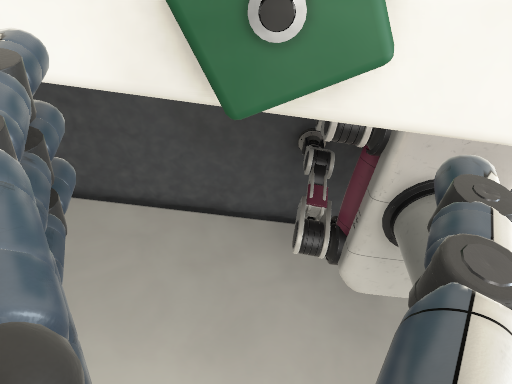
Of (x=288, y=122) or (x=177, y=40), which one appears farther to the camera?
(x=288, y=122)

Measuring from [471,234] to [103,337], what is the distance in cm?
111.5

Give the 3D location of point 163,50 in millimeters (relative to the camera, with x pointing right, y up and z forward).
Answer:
(-63, 96, 256)

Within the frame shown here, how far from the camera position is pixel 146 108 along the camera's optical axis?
4.119 feet

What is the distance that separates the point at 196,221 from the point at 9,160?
136.9 centimetres

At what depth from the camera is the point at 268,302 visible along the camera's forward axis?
118.7 centimetres

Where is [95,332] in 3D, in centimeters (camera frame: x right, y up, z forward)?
(-44.1, -38.6, 103.8)

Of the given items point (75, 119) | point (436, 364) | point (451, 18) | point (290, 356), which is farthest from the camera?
point (75, 119)

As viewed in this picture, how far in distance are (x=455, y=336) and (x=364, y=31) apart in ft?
0.52

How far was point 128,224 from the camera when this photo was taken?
1.36m

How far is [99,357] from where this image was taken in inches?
38.90

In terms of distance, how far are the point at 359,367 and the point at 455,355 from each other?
112.5 cm

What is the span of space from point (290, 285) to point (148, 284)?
45.6cm

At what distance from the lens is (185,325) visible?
1090 millimetres

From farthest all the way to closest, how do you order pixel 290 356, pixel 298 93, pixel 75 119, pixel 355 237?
pixel 75 119 > pixel 290 356 > pixel 355 237 > pixel 298 93

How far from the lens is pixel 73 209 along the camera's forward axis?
1.38 meters

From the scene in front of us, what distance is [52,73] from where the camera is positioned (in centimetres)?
26.9

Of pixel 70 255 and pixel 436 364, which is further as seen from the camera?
pixel 70 255

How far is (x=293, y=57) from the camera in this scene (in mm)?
197

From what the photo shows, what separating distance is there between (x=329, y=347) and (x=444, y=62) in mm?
1003

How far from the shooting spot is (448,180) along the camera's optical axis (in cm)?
12.6

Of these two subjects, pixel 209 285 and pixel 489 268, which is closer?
pixel 489 268

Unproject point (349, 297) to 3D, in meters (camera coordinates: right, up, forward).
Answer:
(0.308, -0.347, 1.243)
